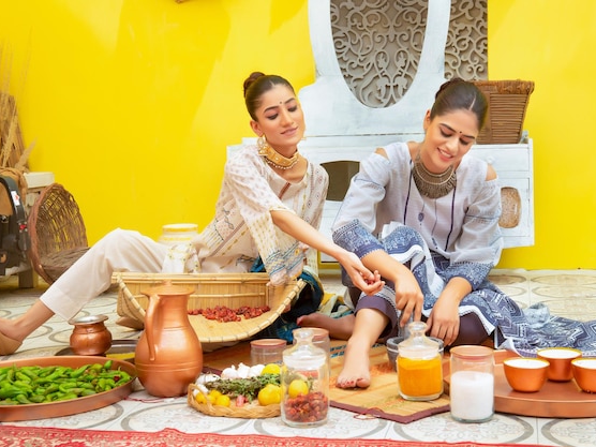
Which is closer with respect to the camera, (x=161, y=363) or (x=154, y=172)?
(x=161, y=363)

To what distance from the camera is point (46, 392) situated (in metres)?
2.17

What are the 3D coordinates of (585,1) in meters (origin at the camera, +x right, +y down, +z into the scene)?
(1.42, -1.09, 4.18)

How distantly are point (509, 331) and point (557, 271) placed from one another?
1904 millimetres

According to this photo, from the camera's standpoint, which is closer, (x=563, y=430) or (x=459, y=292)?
(x=563, y=430)

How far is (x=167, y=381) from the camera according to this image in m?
2.21

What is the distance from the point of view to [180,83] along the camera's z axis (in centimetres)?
465

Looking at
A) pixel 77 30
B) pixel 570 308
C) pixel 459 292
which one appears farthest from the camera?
pixel 77 30

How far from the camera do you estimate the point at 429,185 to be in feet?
8.89

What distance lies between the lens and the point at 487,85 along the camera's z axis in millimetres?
3832

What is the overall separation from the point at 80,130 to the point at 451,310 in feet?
9.60

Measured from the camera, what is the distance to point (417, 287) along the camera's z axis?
2340 mm

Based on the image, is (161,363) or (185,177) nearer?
(161,363)

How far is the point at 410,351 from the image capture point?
6.71 ft

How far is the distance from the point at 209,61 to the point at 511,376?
9.85 feet

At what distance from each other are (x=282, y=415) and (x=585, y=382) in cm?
73

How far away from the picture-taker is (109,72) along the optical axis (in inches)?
184

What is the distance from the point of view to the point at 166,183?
15.5 ft

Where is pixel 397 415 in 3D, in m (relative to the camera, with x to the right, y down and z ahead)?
(0.23, 0.45, 1.99)

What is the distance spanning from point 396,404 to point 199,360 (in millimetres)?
536

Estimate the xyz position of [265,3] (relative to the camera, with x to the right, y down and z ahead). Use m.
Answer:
(-0.17, -1.16, 4.50)

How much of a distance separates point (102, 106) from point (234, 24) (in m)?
0.86

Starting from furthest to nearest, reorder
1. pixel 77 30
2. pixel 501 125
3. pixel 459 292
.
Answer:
pixel 77 30, pixel 501 125, pixel 459 292
